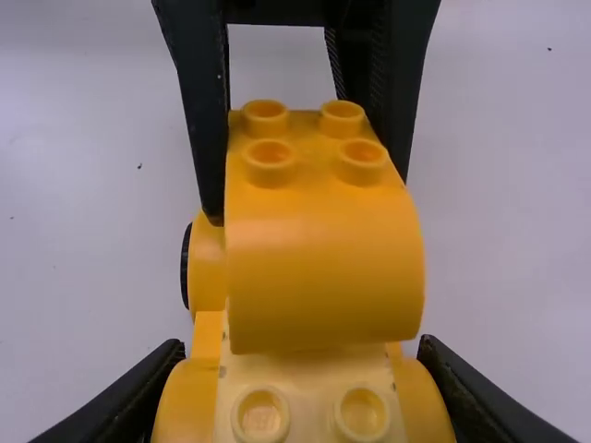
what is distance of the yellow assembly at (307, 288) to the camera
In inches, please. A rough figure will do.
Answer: 2 in
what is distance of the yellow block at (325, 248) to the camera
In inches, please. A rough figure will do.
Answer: 2 in
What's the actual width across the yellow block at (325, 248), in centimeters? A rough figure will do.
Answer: 3 cm
